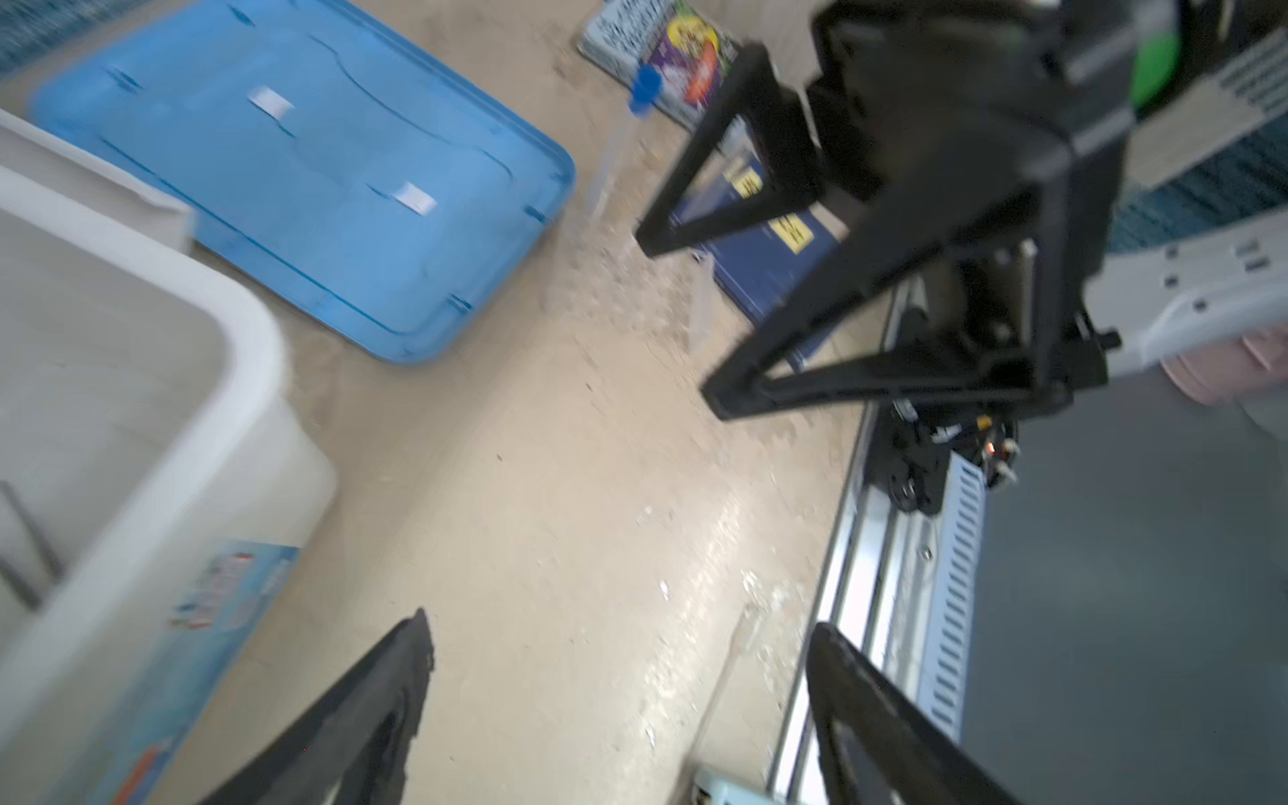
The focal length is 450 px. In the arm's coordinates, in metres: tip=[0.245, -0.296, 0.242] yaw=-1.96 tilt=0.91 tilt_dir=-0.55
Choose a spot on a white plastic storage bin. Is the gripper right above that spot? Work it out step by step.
White plastic storage bin: pixel (181, 440)
Going straight down, the gripper lands at: (545, 622)
Gap right in the picture ≈ -0.120 m
Gap up in the picture ≈ 0.050 m
Picture right, in the arm's axes = (cos(yaw), sin(yaw)) = (cos(-1.96), sin(-1.96)) = (-0.379, -0.925)
Picture up, in the arm's axes = (-sin(yaw), cos(yaw)) = (0.925, -0.379)
Move = gap right × picture right + gap up × picture up = -0.120 × (-0.379, -0.925) + 0.050 × (0.925, -0.379) = (0.092, 0.092) m
New position = tip + move = (0.245, -0.296) + (0.092, 0.092) = (0.337, -0.204) m
Distance to move = √(0.092² + 0.092²) = 0.130 m
Lined up (within 0.02 m)? 0.130 ≥ 0.02, so no
